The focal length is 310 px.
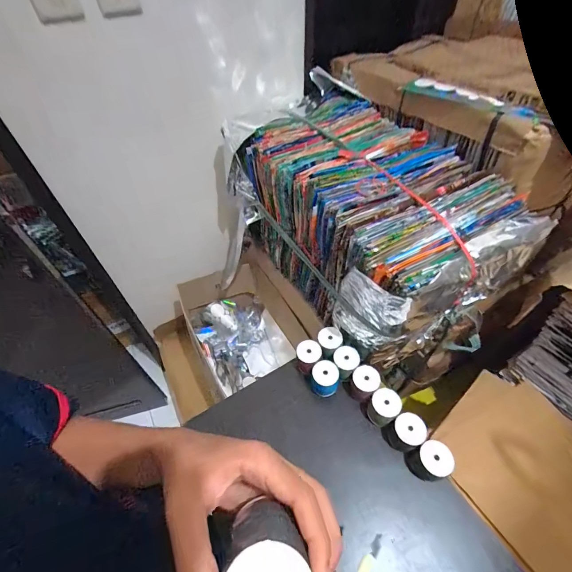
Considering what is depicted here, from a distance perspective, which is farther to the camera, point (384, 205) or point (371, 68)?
point (371, 68)

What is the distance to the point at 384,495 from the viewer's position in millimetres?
576

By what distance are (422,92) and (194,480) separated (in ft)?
2.77

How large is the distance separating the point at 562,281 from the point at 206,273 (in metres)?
0.97

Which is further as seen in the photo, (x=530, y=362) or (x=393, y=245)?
(x=530, y=362)

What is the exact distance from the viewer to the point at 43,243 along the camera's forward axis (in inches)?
42.76

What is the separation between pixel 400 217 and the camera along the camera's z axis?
0.55m

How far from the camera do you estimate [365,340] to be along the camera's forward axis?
66.9cm

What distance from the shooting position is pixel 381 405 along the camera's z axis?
0.60m

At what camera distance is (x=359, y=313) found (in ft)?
2.09

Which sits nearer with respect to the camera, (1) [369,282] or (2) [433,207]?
(1) [369,282]

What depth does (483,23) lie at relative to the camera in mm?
876

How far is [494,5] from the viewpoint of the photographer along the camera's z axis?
0.84m

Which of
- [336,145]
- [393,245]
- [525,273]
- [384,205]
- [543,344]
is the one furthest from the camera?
[525,273]

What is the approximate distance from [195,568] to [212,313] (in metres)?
0.97

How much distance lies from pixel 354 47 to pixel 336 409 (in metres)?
1.06

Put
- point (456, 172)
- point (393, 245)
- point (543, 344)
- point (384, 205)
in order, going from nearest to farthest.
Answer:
1. point (393, 245)
2. point (384, 205)
3. point (456, 172)
4. point (543, 344)

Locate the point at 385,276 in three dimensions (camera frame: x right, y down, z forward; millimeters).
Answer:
(165, -16, 507)

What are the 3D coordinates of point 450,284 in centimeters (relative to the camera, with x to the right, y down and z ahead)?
(27.3, -0.3, 50.9)

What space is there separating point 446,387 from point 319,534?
1.39 m

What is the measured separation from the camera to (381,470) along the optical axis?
0.60 metres

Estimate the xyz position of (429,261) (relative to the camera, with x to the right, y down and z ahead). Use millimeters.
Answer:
(237, -40, 509)

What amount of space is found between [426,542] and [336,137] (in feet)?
2.75
